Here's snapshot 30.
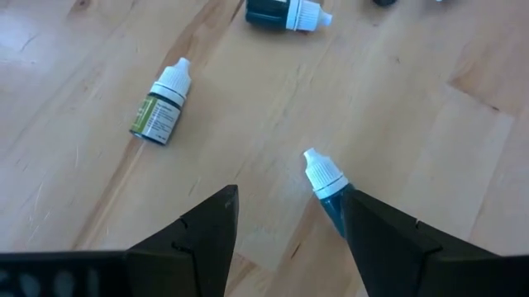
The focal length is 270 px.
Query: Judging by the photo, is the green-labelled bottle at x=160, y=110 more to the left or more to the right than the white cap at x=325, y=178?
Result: left
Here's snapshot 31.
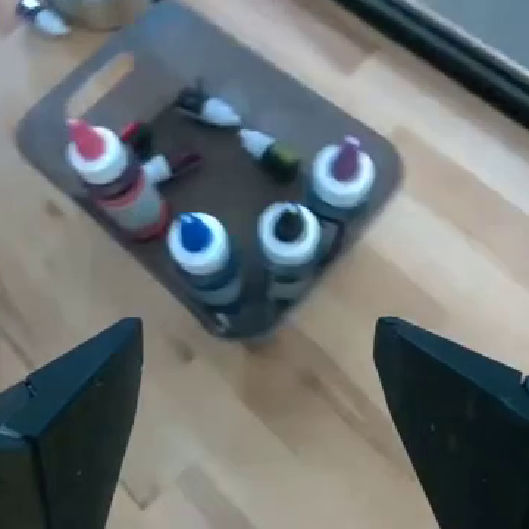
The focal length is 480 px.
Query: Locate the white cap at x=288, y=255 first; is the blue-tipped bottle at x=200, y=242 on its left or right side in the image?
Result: left
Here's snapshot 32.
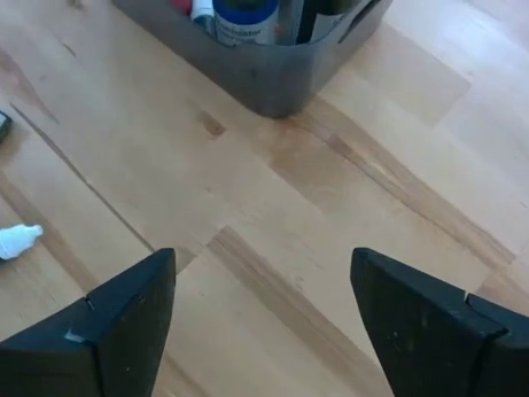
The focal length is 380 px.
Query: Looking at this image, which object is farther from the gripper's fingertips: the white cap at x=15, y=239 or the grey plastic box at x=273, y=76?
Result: white cap
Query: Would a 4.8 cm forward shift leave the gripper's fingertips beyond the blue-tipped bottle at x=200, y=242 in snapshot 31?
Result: no
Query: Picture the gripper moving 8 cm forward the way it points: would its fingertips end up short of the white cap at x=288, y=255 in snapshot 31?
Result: yes
